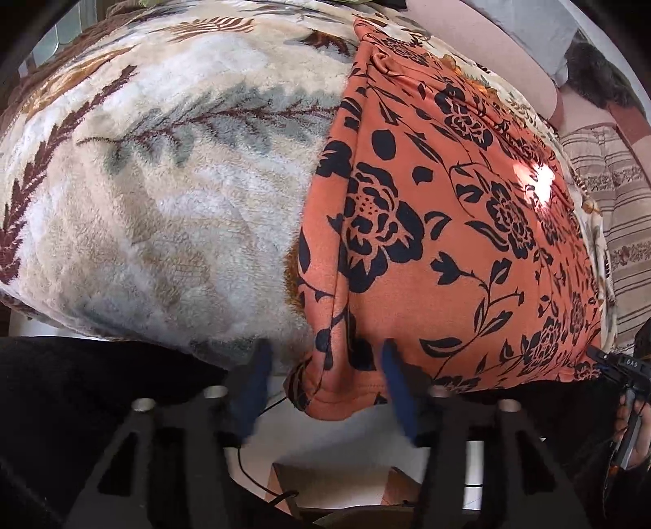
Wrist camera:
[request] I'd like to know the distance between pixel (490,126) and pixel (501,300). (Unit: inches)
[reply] It's about 9 inches.
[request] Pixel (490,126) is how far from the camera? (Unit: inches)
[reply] 8 inches, roughly.
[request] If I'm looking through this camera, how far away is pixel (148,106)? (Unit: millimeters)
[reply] About 102 millimeters from the camera.
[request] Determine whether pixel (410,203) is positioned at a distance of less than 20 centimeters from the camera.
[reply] yes
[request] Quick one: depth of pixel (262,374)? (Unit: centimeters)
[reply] I'd estimate 9 centimeters.
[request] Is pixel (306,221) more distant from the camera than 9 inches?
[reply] no
